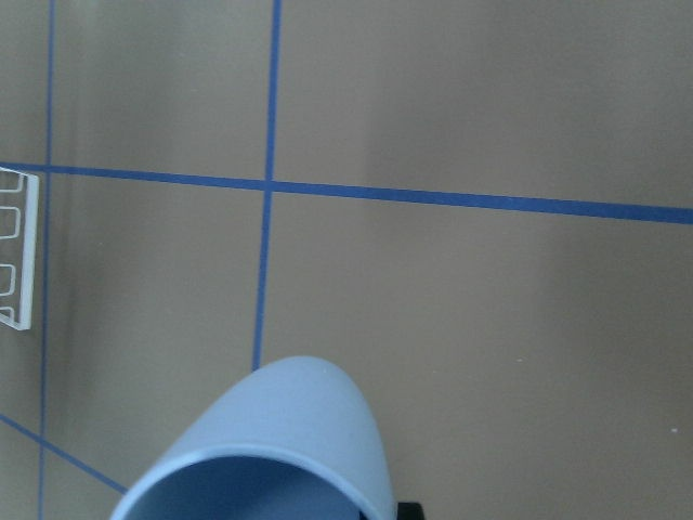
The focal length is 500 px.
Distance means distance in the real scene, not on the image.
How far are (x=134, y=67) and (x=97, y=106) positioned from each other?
8.3 centimetres

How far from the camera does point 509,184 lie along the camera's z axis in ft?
1.234

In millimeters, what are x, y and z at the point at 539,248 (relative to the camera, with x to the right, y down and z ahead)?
(141, -7, 366)

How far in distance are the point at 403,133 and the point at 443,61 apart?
0.210 feet

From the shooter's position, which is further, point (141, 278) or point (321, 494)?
point (141, 278)

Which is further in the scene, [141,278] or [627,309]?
[141,278]

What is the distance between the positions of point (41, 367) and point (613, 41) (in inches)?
31.63

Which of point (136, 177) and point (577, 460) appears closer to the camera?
point (577, 460)

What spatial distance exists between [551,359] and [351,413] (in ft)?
0.852

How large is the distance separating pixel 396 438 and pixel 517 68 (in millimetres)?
314

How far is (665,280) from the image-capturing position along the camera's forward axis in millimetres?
326

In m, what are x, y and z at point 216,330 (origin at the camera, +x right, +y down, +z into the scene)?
(-0.142, 0.079, 0.541)

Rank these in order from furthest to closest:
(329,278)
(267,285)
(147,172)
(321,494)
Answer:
1. (147,172)
2. (267,285)
3. (329,278)
4. (321,494)

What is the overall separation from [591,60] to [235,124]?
33.1 centimetres

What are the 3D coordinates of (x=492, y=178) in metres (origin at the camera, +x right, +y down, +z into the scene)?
(0.111, -0.061, 0.383)

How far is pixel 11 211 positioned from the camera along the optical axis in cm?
75.5

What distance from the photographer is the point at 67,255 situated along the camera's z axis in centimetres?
68.3

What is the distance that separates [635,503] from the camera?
33.8 centimetres

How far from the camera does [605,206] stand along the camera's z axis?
343 mm

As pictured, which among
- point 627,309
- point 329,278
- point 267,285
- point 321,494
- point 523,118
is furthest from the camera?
point 267,285

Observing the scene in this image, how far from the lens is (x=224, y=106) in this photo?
522mm

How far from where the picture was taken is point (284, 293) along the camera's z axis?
490 mm

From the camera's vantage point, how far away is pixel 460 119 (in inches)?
15.51
